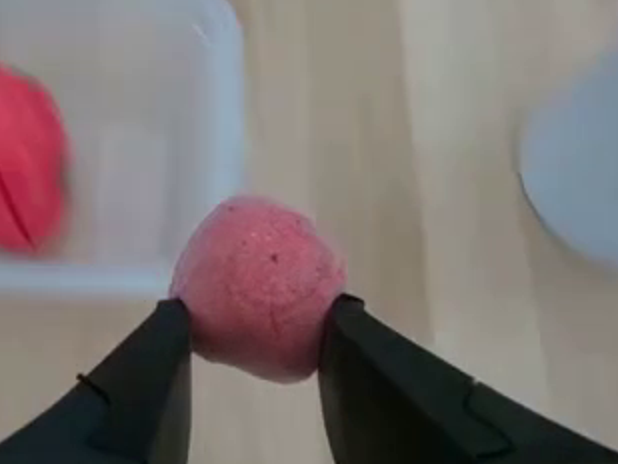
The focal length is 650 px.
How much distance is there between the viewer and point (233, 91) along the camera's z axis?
22.6cm

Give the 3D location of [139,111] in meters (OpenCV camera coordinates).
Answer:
(-0.074, -0.052, 0.270)

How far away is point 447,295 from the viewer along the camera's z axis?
0.923 ft

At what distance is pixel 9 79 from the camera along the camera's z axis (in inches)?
8.39

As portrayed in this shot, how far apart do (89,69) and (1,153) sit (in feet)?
0.222

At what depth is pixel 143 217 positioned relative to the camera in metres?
0.253

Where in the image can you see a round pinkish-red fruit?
[261, 287]

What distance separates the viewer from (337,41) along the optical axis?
311 mm

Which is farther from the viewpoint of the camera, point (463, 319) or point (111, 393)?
point (463, 319)

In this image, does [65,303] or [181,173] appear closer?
[65,303]

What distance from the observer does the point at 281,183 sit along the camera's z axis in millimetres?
277

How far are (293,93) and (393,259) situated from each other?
0.086 metres

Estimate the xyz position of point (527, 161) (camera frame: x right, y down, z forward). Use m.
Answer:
(0.094, -0.032, 0.308)

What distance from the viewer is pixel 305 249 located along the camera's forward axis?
110mm

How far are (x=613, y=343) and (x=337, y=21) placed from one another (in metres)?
0.186

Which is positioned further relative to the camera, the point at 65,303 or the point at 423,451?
the point at 65,303

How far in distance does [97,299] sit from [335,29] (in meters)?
0.171

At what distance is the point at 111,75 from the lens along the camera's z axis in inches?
10.04
